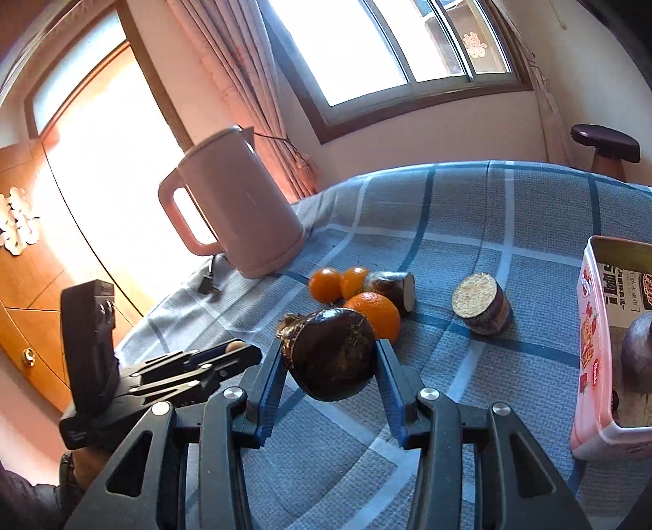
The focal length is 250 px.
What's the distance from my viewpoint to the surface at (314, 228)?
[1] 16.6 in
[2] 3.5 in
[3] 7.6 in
[1]
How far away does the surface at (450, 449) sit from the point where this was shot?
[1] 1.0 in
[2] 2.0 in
[2]
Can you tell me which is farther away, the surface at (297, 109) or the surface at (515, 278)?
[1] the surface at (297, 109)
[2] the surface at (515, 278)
[1]
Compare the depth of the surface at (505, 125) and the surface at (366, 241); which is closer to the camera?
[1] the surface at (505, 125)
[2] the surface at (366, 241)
[2]
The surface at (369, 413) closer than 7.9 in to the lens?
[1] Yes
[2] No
[1]
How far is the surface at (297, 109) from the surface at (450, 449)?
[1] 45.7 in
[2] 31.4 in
[1]
